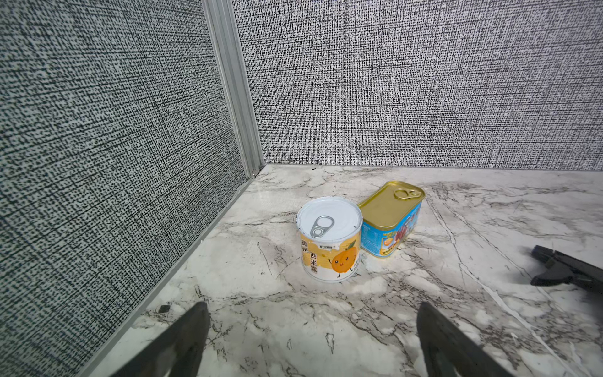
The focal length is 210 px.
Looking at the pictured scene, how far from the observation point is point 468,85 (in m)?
0.401

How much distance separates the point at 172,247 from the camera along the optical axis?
0.338m

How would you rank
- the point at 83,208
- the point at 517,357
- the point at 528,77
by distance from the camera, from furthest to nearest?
the point at 528,77, the point at 83,208, the point at 517,357

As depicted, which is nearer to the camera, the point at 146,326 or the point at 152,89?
the point at 146,326

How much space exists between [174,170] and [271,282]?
26.1cm

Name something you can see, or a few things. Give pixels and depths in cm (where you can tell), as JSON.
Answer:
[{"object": "round white-topped can", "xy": [328, 241], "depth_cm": 20.7}, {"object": "black spray nozzle", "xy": [567, 267]}, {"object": "gold-lidded blue tin", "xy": [391, 219], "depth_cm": 24.3}]

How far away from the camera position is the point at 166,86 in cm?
34.6

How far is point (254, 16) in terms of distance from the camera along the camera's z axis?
40.6cm

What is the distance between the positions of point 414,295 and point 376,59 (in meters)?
0.389

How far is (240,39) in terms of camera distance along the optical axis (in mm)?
431

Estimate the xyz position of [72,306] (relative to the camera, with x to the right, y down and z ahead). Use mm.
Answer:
(-260, 118, 231)

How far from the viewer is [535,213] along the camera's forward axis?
0.968ft

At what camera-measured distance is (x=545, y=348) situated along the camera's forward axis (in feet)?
0.563

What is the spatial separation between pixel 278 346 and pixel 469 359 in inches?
6.64

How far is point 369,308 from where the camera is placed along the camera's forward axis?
0.687 ft

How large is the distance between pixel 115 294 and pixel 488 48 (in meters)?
0.672

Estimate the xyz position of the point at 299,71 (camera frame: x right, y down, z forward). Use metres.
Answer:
(-0.017, -0.236, 0.439)

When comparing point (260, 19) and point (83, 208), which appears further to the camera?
point (260, 19)
